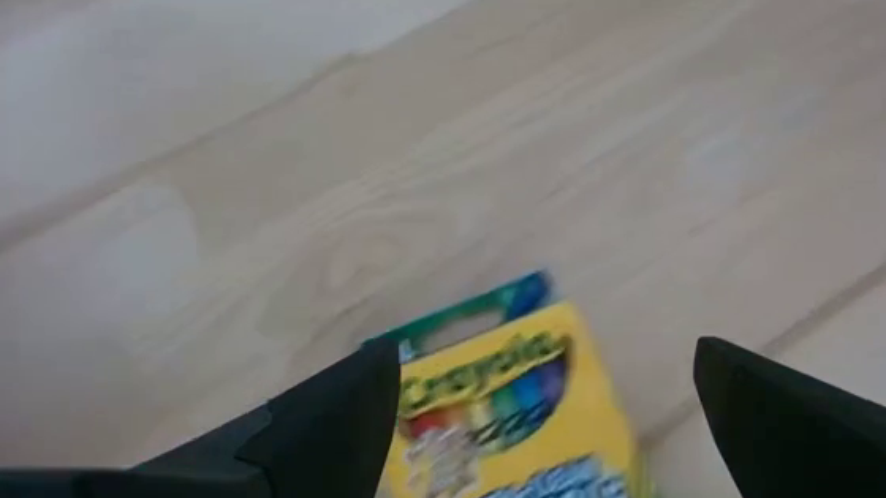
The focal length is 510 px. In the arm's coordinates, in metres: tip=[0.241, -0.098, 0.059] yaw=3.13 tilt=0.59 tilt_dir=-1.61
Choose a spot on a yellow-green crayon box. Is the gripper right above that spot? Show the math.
Yellow-green crayon box: at (516, 471)
Where the gripper would land: (536, 375)
Error right in the picture ≈ -0.007 m
Error up in the picture ≈ -0.027 m
Picture right, in the arm's axes = (cos(yaw), sin(yaw)) = (cos(3.13), sin(3.13)) = (-1.000, 0.012)
Picture up, in the arm's axes = (-sin(yaw), cos(yaw)) = (-0.012, -1.000)
Move = error right × picture right + error up × picture up = -0.007 × (-1.000, 0.012) + (-0.027) × (-0.012, -1.000) = (0.007, 0.027) m
Goal = tip + move = (0.241, -0.098) + (0.007, 0.027) = (0.248, -0.071) m
Distance to move = √(0.007² + 0.027²) = 0.028 m
Lined up (within 0.02 m)? 0.028 ≥ 0.02, so no
